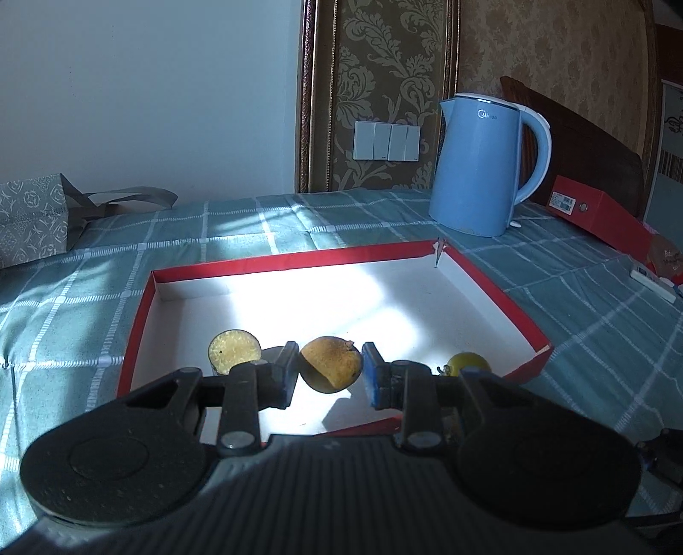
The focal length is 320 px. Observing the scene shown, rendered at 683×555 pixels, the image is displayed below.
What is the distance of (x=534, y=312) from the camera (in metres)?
0.31

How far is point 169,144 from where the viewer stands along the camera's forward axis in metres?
0.57

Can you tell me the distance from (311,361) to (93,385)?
7.37 inches

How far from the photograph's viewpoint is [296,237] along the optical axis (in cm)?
43.1

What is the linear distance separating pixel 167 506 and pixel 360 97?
0.73m

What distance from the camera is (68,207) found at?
35.0cm

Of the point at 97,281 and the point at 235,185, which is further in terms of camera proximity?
the point at 235,185

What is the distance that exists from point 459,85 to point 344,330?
0.78 meters

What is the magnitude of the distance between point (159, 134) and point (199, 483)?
697 millimetres

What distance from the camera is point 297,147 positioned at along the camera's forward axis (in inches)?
24.55

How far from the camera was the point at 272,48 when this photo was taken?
0.54 metres

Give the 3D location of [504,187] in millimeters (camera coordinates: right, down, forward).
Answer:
(289, -139, 464)

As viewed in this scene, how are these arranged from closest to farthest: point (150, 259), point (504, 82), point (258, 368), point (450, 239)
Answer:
point (258, 368), point (150, 259), point (450, 239), point (504, 82)

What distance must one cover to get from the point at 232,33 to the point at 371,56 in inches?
12.09

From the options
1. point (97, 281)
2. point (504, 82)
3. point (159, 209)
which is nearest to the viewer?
point (97, 281)

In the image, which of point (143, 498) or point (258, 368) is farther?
point (258, 368)

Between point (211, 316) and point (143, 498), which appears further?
point (211, 316)

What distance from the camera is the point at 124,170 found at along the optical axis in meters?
0.56

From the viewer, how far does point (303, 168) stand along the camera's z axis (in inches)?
25.46

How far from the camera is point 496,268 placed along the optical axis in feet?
1.29

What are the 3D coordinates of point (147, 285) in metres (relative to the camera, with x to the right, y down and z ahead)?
(-0.165, 0.013, 0.250)

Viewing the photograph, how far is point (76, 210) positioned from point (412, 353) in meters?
0.51

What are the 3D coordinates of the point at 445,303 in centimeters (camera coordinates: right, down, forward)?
(11.6, 3.4, 30.9)
